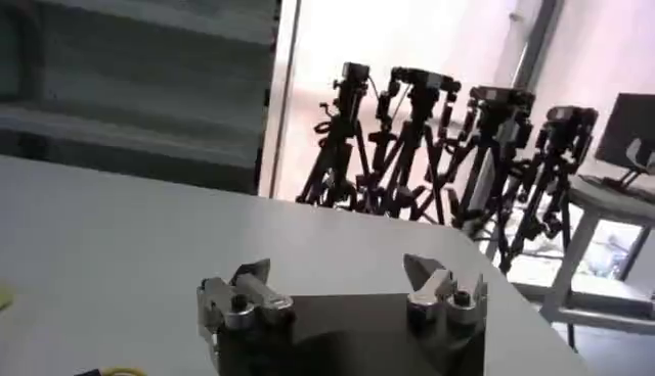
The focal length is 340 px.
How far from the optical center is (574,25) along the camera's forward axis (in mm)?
1482

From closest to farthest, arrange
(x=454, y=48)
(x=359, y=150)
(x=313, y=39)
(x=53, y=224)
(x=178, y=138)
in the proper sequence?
(x=53, y=224) < (x=178, y=138) < (x=359, y=150) < (x=313, y=39) < (x=454, y=48)

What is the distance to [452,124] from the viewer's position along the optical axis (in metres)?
1.415

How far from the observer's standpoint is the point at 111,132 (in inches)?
40.16

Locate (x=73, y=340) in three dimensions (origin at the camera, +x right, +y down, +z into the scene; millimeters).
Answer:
(-190, 107, 246)

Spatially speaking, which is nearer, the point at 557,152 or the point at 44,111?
the point at 44,111

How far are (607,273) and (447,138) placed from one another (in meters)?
1.617

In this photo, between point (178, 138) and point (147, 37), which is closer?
point (178, 138)

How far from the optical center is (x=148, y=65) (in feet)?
4.155

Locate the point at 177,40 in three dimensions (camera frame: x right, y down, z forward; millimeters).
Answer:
(-571, -571, 1244)

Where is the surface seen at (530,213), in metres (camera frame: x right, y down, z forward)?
(0.757, 0.070, 1.281)

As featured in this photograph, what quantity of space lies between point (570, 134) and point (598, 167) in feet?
2.375

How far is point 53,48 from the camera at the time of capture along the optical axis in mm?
1235

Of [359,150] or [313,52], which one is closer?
[359,150]

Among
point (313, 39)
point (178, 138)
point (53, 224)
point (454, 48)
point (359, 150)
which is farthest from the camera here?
point (454, 48)

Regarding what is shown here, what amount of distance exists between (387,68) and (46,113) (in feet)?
4.153

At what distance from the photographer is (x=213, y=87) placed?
4.269 feet

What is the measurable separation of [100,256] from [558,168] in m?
1.421

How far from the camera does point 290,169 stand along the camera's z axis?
4.745ft

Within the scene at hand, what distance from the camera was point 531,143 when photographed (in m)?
1.592

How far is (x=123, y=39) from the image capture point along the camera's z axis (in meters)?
1.235

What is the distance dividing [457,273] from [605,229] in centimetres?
211.5

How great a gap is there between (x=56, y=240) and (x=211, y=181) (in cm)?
105.1
